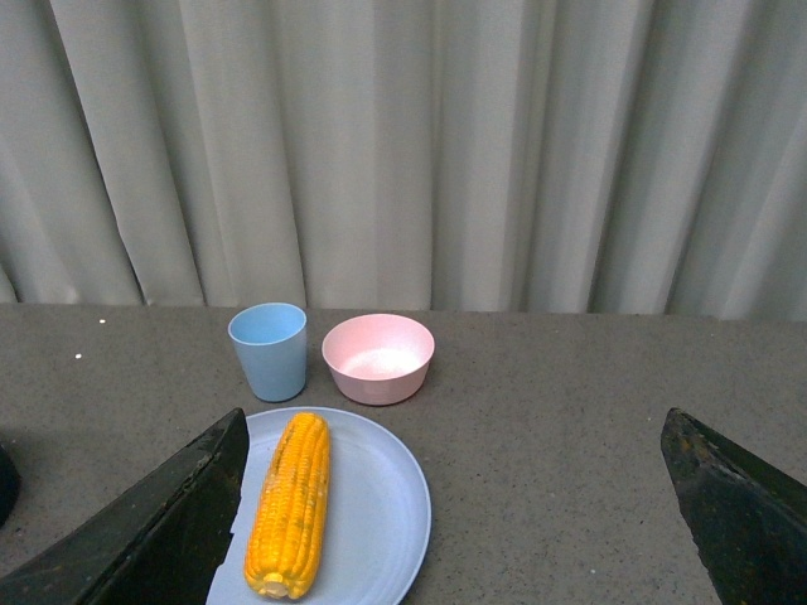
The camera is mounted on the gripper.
[INFO] the cup vs the corn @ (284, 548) gripper proximity: the corn
